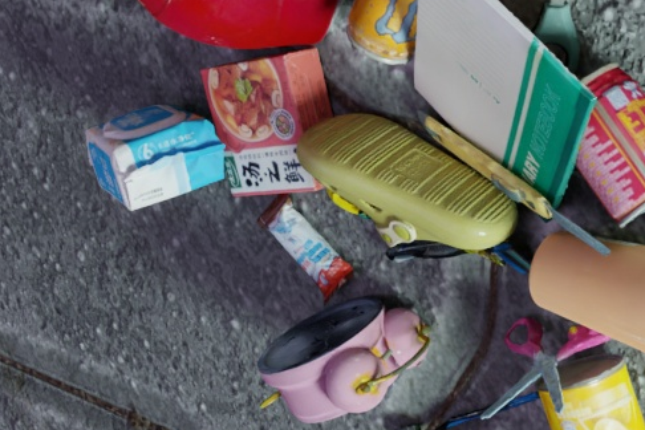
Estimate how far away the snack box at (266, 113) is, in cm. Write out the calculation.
Opposite edges: (261, 57), (288, 194)
Real span parallel to the image plane ≈ 11.7 cm
Span in pixels = √((288 - 261)² + (194 - 57)²) = 140 px
Focal length ≈ 1220 px
Depth = focal length × real span / span in pixels = 1220 × 11.7 / 140 = 102.0 cm
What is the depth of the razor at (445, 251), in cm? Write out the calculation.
Opposite edges: (388, 248), (530, 262)
Real span parallel to the image plane ≈ 11.3 cm
Span in pixels = √((530 - 388)² + (262 - 248)²) = 143 px
Depth = focal length × real span / span in pixels = 1220 × 11.3 / 143 = 96.4 cm
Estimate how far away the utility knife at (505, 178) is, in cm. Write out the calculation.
Opposite edges: (422, 120), (608, 254)
Real span parallel to the image plane ≈ 16.6 cm
Span in pixels = √((608 - 422)² + (254 - 120)²) = 229 px
Depth = focal length × real span / span in pixels = 1220 × 16.6 / 229 = 88.4 cm
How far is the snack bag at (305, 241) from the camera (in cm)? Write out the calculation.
Opposite edges: (269, 205), (340, 286)
Real span parallel to the image plane ≈ 9.4 cm
Span in pixels = √((340 - 269)² + (286 - 205)²) = 108 px
Depth = focal length × real span / span in pixels = 1220 × 9.4 / 108 = 106.2 cm
